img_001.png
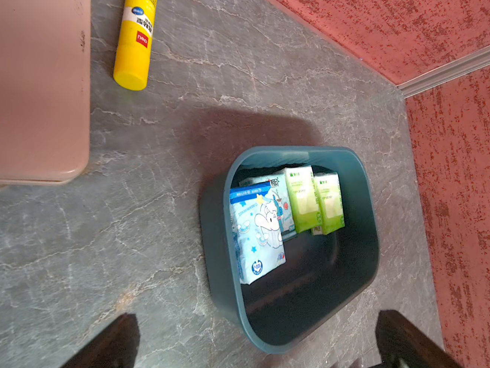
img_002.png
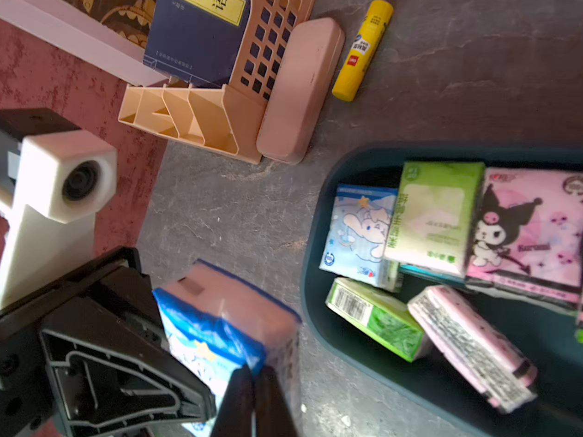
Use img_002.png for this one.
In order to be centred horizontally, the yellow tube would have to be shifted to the left.
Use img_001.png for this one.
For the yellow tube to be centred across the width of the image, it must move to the right.
